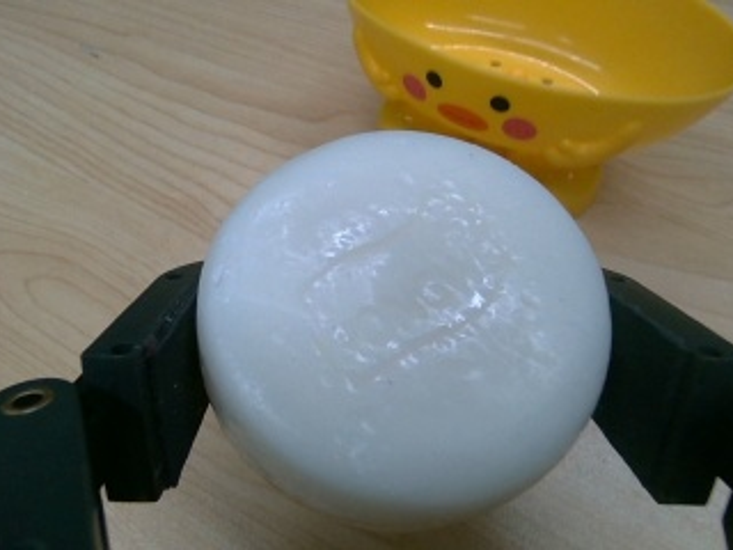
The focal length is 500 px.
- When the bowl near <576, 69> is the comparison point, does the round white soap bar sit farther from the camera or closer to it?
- Closer.
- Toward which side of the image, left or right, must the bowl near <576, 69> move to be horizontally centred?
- Left.
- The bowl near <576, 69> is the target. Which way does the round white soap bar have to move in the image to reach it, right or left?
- Right.
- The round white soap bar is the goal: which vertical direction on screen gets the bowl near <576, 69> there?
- Down.
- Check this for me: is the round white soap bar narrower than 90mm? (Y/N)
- Y.
